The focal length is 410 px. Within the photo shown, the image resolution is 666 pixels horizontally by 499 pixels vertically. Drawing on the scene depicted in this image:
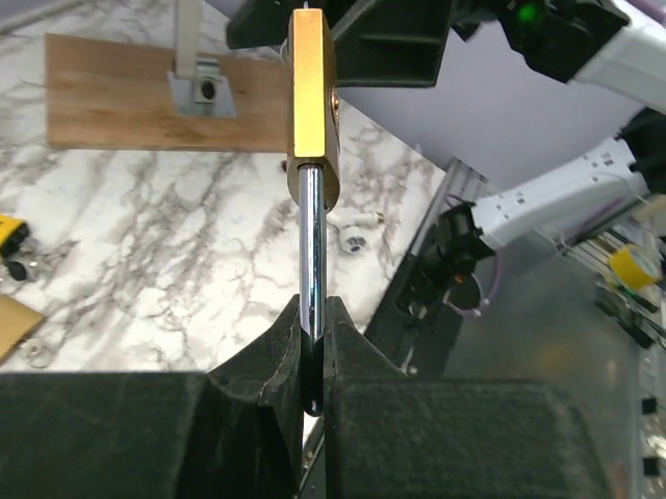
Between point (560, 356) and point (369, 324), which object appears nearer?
point (369, 324)

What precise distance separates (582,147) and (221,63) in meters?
0.688

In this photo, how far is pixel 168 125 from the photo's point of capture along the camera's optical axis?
2.072 ft

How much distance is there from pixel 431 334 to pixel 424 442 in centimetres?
63.5

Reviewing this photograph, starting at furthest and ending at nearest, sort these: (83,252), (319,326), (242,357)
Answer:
(83,252)
(319,326)
(242,357)

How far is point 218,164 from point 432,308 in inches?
16.26

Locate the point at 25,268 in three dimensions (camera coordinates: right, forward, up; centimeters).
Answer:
(-35.1, 45.6, -1.6)

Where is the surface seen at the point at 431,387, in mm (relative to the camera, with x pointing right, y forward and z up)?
(8, 34, -11)

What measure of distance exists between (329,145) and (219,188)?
542mm

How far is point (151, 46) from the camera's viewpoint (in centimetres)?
70.0

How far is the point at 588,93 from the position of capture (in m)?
0.690

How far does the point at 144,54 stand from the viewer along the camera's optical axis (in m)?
0.684

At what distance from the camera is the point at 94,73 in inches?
24.70

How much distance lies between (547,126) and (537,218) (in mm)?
326

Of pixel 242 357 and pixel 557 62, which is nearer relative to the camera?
pixel 242 357

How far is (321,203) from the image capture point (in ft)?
0.379

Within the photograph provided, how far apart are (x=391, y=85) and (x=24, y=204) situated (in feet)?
1.667

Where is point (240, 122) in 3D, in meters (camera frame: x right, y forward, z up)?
(-0.161, 0.691, 0.225)

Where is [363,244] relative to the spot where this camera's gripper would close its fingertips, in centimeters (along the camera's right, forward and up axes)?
(5.0, 49.2, 3.4)

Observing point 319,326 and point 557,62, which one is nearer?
point 319,326

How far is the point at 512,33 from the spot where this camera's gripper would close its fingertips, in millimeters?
276

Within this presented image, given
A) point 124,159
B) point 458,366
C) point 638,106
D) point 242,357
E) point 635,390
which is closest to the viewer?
point 242,357

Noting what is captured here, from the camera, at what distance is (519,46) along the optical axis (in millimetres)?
304

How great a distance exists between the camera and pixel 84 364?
449 mm

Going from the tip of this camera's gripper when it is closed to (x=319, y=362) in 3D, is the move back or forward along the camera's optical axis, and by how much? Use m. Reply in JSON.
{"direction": "back", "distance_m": 0.050}

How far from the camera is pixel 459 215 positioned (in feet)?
1.929

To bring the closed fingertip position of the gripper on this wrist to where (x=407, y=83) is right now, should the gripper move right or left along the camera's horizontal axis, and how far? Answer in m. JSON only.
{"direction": "right", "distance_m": 0.047}
